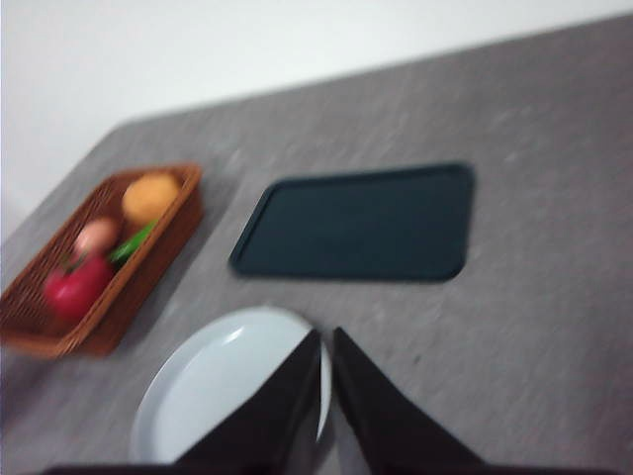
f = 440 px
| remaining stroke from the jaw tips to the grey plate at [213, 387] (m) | 0.23 |
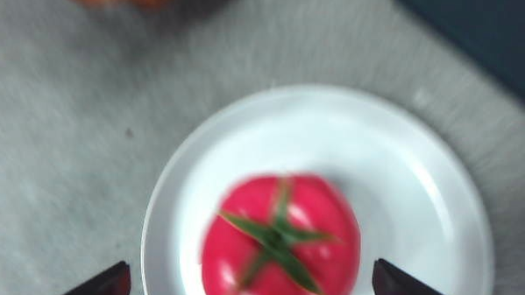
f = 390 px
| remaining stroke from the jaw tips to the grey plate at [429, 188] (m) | 0.09 |
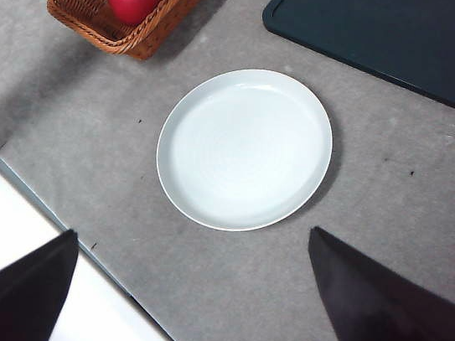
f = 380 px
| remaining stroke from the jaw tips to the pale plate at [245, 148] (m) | 0.27 |
